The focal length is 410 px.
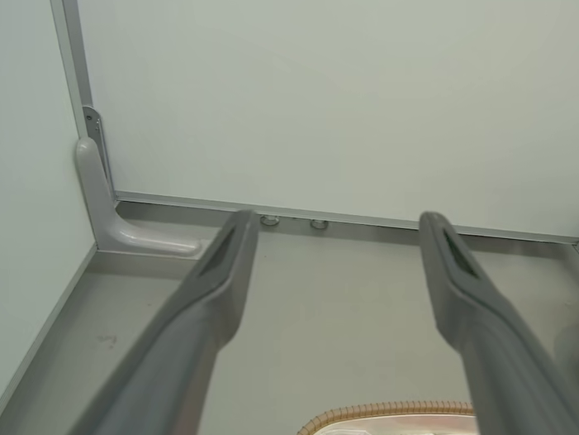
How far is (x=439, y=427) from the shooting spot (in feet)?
1.38

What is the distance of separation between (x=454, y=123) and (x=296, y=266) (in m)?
0.38

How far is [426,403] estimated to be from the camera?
0.41 meters

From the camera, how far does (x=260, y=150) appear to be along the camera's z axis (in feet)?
2.24

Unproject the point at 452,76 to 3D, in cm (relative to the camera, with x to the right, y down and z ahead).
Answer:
(25.4, -22.0, 59.4)

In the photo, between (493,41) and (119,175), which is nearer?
(493,41)

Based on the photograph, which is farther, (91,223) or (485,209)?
(485,209)

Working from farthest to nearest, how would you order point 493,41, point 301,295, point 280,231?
1. point 280,231
2. point 301,295
3. point 493,41

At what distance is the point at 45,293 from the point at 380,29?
56.2cm

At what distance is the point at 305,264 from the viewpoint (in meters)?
0.76

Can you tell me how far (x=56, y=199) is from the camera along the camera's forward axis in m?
0.51

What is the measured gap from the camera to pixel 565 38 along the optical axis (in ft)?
1.81

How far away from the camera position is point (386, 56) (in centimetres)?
58.0

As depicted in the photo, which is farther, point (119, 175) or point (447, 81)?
point (119, 175)

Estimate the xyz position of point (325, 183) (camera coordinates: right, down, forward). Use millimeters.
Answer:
(66, -62, 722)

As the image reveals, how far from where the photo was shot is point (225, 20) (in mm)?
556

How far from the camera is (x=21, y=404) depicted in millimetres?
527

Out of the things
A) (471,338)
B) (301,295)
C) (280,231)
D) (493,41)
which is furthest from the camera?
(280,231)

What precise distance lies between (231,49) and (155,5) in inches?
4.46

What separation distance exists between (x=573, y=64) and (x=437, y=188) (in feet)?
0.96

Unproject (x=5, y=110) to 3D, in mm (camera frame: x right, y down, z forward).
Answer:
(-269, -102, 393)

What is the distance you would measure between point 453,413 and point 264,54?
0.52 m

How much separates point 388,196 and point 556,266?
17.26 inches
